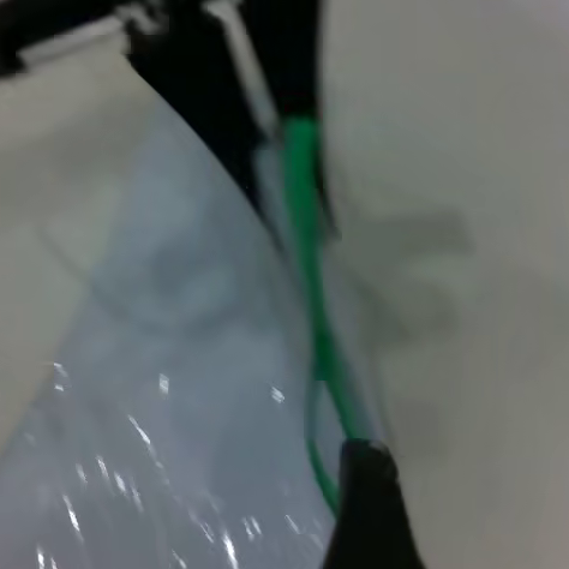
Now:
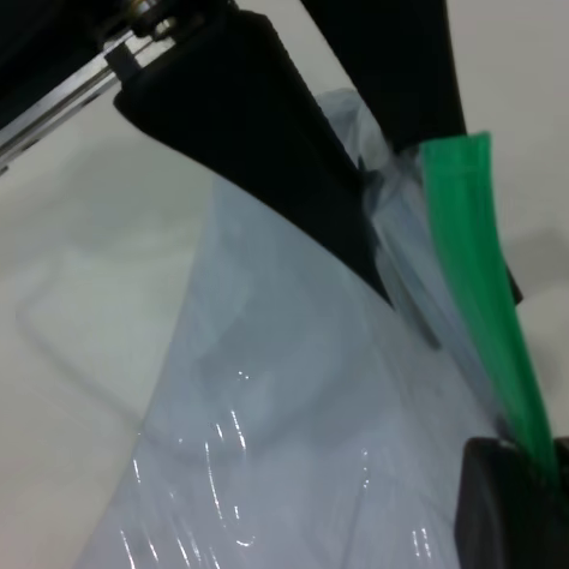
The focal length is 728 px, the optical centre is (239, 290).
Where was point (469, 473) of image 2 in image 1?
on the gripper
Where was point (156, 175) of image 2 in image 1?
[188, 197]
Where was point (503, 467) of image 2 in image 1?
on the gripper
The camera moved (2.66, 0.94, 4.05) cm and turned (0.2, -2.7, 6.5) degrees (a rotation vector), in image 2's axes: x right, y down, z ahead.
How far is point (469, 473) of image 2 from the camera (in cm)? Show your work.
In image 1: it moves with the camera, so can't triangulate
Depth ≈ 11.5 cm
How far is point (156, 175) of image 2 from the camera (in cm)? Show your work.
In image 1: (188, 197)
Lens distortion: small
Without the rotation = (188, 197) rotated by (-0.2, 2.7, -6.5) degrees = (212, 204)
Disparity in x = 212 - 156 = 56 px
Pixels from centre = 212 - 239 = -27 px
Depth = (focal length × move right - pixels from centre × move ahead) / disparity = (728 × 2.66 - (-27) × 4.05) / 56 = (1936.48 - (-109.35)) / 56 = 2045.83 / 56 = 36.5 cm
